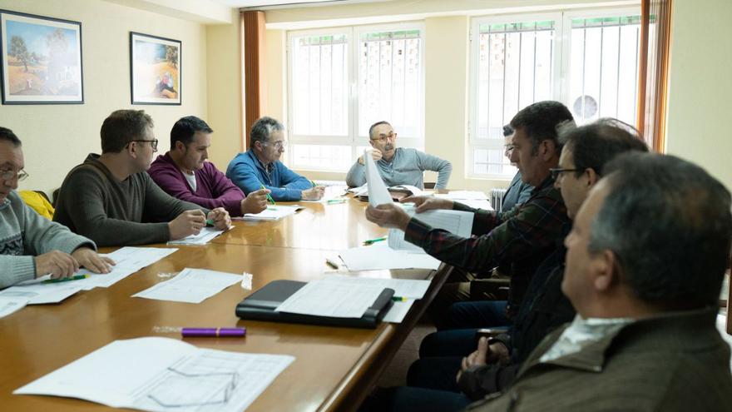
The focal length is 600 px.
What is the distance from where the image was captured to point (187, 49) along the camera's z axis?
6.71 metres

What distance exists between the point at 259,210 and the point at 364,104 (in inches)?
150

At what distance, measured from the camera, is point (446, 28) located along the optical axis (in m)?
6.13

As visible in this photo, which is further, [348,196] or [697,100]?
[697,100]

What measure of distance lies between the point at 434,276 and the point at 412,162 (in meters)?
2.82

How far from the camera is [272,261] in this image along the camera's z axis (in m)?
2.23

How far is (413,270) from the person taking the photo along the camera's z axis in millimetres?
2092

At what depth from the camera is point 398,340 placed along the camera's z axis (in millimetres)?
1557

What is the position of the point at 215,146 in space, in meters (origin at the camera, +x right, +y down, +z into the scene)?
(-1.81, -0.72, 7.24)

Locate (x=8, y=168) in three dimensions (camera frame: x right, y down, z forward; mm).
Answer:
(-1181, -124, 1991)

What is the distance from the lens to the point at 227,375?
120 cm

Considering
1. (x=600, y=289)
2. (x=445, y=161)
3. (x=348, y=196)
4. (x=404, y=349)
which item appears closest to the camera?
(x=600, y=289)

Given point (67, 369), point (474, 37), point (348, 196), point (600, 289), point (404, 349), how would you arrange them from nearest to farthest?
point (600, 289) → point (67, 369) → point (404, 349) → point (348, 196) → point (474, 37)

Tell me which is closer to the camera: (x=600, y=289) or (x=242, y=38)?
(x=600, y=289)

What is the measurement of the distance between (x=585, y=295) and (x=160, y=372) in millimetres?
826

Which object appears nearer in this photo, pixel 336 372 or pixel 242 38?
pixel 336 372

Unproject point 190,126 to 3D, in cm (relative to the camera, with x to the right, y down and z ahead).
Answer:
(-95, -43, 328)

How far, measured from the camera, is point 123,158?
2627mm

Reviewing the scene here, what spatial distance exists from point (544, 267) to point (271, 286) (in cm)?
77

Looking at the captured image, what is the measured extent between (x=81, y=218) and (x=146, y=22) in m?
4.23

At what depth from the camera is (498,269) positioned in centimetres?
321

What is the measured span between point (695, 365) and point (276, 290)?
1183 mm

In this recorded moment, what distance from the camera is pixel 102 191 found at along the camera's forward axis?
8.34ft
